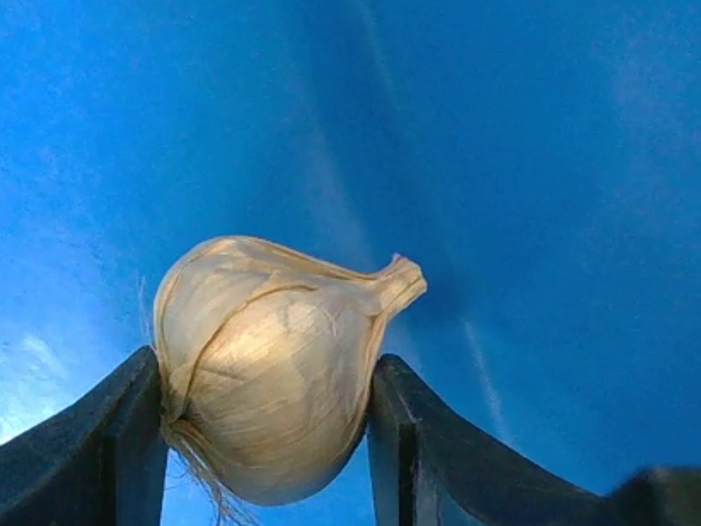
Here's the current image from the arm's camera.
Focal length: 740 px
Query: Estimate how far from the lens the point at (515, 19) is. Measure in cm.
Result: 14.7cm.
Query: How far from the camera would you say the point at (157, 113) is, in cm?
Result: 17.2cm.
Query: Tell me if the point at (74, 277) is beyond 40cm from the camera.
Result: No.
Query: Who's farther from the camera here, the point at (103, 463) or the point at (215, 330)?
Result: The point at (215, 330).
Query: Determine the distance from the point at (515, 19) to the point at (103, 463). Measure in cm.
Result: 11.0cm.
